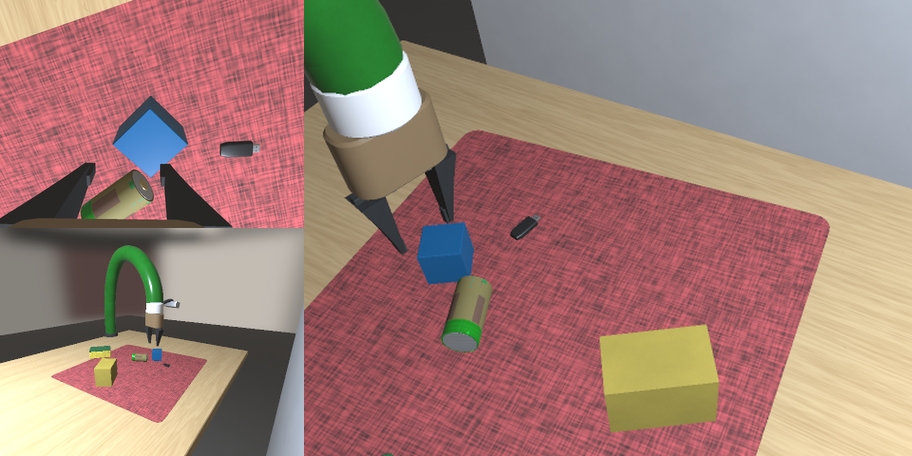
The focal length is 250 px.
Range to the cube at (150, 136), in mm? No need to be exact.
188
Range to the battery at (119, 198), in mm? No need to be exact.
216
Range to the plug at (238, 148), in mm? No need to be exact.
227
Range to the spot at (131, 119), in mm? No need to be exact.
203
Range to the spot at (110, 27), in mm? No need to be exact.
204
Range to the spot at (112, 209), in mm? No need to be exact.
217
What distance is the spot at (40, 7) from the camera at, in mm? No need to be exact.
201
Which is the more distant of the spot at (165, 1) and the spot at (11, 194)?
spot at (11, 194)
